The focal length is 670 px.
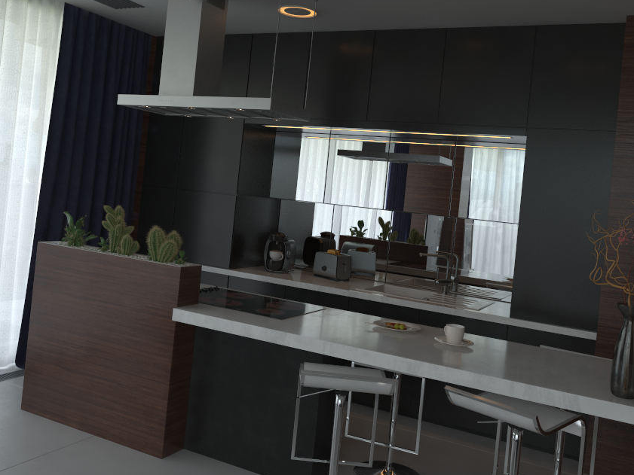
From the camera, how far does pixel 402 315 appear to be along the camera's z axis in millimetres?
4424

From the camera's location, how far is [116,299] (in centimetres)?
353

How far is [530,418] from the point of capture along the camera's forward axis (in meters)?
2.39

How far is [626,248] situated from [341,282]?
1969mm

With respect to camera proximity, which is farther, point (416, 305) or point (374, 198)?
point (374, 198)

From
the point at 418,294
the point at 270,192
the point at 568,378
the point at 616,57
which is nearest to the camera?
the point at 568,378

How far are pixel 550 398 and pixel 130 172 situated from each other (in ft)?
12.5

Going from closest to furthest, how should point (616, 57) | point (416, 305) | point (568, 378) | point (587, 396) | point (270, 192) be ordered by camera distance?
1. point (587, 396)
2. point (568, 378)
3. point (616, 57)
4. point (416, 305)
5. point (270, 192)

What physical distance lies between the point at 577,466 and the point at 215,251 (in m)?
2.78

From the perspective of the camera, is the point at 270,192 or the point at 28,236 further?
the point at 270,192

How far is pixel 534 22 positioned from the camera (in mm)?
3970

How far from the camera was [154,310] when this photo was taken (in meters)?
3.41

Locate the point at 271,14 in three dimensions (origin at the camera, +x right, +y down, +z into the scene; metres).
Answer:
(-0.31, -1.48, 4.32)

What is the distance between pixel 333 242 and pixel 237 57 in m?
1.64

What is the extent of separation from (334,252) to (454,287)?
919mm

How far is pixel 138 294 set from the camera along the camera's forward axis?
3460mm

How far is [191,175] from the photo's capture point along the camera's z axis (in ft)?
17.0

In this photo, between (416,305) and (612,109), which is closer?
(612,109)

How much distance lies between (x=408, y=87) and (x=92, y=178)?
2.43 meters

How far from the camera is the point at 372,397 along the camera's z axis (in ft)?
14.9

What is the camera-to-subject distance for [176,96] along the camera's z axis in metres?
3.62

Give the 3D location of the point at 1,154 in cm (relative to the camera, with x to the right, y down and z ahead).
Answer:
(-208, -55, 431)

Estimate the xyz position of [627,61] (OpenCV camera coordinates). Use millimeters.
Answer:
(1719, -977, 3665)
